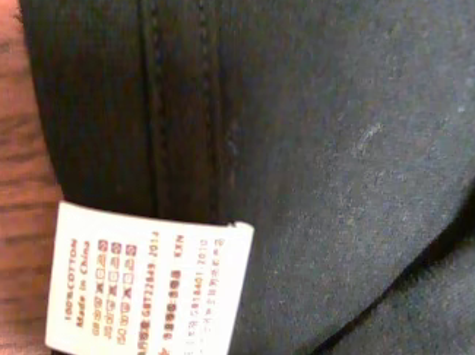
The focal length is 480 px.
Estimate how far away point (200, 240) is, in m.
0.078
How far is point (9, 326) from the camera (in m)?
0.087
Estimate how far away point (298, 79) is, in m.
0.075
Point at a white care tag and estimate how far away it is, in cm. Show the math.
Location: (146, 273)
Edges: (51, 282), (237, 304)
Size in the image = √((237 - 51)² + (304 - 282)²) = 187 px
True size ≈ 3.2 cm
Depth = focal length × true size / size in the image = 480 × 3.2 / 187 = 8.2 cm
